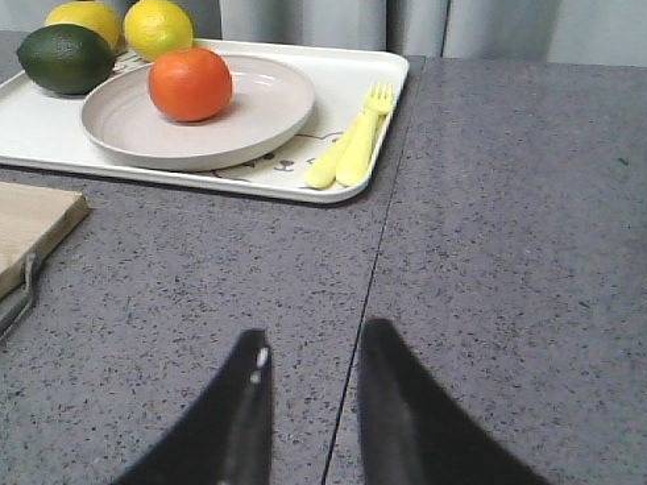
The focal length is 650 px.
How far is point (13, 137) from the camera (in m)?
0.56
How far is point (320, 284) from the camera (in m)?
0.39
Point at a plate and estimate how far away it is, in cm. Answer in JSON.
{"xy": [272, 102], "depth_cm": 59.0}
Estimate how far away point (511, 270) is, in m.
0.40
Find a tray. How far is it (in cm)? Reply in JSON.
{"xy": [23, 125], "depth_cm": 58.2}
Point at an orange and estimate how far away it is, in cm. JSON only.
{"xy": [190, 79], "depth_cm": 53.3}
